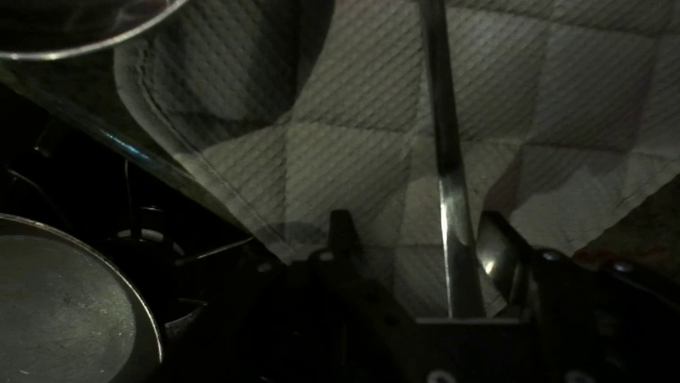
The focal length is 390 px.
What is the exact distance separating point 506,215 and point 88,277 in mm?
280

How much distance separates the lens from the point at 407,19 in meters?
0.146

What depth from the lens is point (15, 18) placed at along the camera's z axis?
9.6 centimetres

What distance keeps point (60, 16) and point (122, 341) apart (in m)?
0.270

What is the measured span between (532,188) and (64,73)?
0.632ft

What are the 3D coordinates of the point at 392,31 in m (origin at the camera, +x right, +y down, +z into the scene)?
(0.019, -0.061, 0.146)

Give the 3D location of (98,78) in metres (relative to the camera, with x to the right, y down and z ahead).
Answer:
(-0.090, -0.042, 0.144)

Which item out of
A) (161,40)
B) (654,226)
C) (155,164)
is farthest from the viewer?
(654,226)

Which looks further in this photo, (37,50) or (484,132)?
(484,132)

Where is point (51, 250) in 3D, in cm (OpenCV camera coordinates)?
(-20.2, 3.9, 26.9)

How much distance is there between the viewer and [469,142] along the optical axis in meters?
0.163

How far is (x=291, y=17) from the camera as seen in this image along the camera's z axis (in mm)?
140

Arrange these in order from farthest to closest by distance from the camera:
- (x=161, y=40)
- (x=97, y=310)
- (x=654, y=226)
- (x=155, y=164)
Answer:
(x=97, y=310), (x=654, y=226), (x=155, y=164), (x=161, y=40)

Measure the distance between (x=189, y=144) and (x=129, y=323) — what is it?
0.215 metres

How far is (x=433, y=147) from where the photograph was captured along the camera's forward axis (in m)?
0.161

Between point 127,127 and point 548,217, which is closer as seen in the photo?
point 127,127

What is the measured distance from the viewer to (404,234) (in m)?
0.172

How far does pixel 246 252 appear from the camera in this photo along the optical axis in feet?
1.033

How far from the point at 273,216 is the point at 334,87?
5.8cm

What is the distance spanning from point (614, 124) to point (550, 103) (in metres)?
0.034

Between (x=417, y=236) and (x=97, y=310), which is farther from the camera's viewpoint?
(x=97, y=310)

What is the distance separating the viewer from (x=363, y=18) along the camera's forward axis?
14.4 cm

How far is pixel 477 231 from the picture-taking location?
0.177 metres
